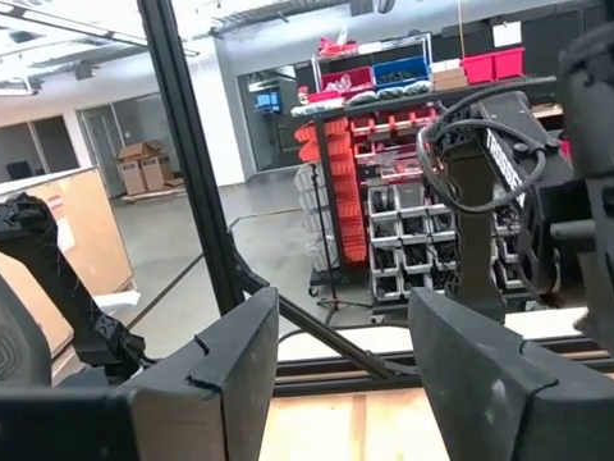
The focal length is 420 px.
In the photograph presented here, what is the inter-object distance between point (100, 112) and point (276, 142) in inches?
85.19

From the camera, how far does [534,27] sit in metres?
4.090

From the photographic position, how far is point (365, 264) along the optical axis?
2702 mm

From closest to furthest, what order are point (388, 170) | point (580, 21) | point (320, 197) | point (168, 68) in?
point (168, 68) < point (388, 170) < point (320, 197) < point (580, 21)

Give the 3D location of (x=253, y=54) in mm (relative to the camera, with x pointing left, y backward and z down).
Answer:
(651, -5029, -2147)

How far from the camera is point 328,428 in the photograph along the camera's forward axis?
0.599 m

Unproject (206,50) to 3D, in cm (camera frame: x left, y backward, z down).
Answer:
(124.0, -506.1, -221.3)

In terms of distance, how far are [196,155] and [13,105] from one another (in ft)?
18.184

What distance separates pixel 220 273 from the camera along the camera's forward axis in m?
0.623

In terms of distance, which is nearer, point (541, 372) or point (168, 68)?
point (541, 372)

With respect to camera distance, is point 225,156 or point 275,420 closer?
point 275,420

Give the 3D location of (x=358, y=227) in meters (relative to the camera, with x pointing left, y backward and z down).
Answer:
(-0.328, -2.639, -0.020)

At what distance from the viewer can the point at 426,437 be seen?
55.3 centimetres

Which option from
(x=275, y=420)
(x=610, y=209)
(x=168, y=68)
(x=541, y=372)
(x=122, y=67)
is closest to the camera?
(x=541, y=372)

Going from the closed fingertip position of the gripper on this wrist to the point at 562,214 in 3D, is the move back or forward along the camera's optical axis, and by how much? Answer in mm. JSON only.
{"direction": "forward", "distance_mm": 121}

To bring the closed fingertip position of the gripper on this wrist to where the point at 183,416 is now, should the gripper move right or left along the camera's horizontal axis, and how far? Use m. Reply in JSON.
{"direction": "left", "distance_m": 0.023}

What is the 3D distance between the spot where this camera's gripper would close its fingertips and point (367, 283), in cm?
267.3

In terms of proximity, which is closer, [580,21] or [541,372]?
[541,372]

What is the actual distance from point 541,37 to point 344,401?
4.664 meters

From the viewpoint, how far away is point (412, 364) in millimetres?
676

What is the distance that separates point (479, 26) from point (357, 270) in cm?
320.5

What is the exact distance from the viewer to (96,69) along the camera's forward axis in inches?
189.12

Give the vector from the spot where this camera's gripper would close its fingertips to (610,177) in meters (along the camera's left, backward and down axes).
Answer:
(-0.132, -0.082, -0.044)

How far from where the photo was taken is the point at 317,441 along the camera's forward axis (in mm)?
579

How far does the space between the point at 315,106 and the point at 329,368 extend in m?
2.087

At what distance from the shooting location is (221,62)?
199.76 inches

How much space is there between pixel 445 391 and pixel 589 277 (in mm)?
163
